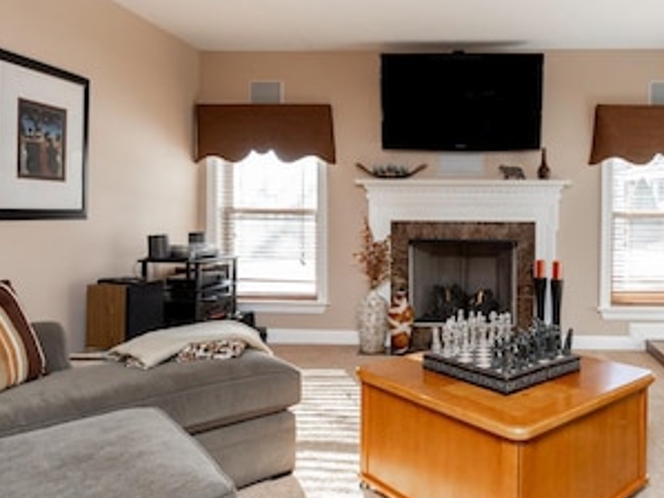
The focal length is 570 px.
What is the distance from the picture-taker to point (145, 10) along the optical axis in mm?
4088

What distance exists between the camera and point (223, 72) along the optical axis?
499 centimetres

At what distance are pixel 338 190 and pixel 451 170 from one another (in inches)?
37.7

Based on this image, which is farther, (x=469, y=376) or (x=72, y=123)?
(x=72, y=123)

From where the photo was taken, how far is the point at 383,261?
4635 mm

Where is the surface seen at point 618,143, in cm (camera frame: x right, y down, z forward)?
(226, -83, 409)

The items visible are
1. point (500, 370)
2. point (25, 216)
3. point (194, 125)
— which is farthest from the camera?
point (194, 125)

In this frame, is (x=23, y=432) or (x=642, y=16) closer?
(x=23, y=432)

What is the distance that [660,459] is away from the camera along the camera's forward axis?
94.3 inches

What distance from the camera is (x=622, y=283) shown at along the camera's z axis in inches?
169

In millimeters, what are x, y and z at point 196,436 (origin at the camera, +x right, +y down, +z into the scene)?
(-472, 704, 2375)

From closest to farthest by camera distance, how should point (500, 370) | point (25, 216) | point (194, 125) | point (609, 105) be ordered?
point (500, 370) → point (25, 216) → point (609, 105) → point (194, 125)

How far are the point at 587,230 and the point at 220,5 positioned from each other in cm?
315

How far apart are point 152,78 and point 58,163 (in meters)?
1.14

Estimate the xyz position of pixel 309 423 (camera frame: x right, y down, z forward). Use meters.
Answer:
(-0.07, 0.91, 3.16)

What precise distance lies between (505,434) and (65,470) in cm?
117

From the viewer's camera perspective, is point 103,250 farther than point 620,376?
Yes

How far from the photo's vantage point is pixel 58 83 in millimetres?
3514

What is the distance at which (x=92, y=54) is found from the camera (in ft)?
12.4

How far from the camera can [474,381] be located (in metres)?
2.11

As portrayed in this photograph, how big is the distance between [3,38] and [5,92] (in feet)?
0.87

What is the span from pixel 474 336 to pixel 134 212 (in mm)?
2677

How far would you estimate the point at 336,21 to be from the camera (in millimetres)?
4017
